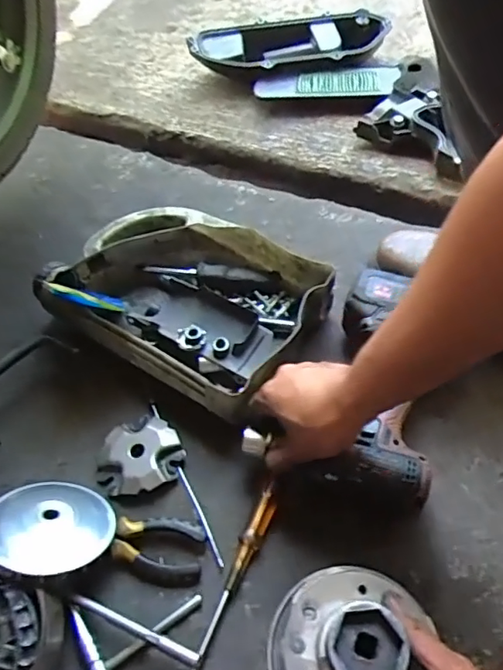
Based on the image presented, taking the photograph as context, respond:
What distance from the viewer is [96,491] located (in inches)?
21.72

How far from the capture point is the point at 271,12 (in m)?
1.202

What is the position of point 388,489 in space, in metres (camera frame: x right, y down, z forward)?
(0.123, 0.139, 0.484)

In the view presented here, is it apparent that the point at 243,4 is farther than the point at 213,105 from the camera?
Yes

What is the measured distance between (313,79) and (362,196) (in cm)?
27.3

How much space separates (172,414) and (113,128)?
0.702 metres

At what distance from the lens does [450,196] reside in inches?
32.45

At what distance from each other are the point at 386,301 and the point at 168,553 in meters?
0.340

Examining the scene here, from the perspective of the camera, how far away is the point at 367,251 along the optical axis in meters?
0.732

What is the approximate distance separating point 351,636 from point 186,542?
198 millimetres

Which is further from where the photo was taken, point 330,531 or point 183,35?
point 183,35

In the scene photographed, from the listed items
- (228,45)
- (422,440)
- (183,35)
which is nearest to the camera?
(422,440)

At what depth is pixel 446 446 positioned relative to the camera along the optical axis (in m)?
0.556

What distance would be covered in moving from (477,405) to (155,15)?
1.164m

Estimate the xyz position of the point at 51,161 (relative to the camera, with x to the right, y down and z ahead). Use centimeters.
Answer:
(-32.8, -28.5, 88.1)

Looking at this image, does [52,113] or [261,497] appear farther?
[52,113]

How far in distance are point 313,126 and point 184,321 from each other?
1.635 feet

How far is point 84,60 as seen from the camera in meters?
1.161

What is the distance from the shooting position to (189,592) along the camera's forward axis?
49.7 cm

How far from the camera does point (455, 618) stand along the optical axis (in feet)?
1.547

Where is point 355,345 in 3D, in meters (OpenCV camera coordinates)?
(0.127, 0.013, 0.654)

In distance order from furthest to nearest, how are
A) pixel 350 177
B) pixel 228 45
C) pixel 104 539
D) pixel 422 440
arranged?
pixel 228 45, pixel 350 177, pixel 422 440, pixel 104 539

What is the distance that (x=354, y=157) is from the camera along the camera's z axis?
0.888 metres
